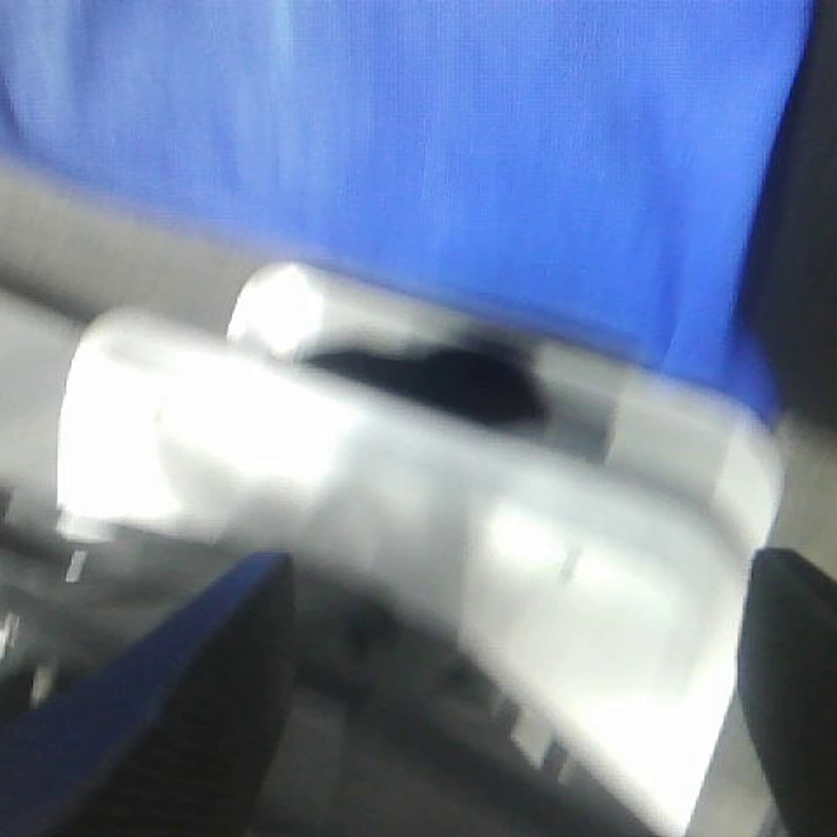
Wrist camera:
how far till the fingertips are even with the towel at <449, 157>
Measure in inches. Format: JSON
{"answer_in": 6.7}
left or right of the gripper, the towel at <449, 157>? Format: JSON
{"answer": "left"}
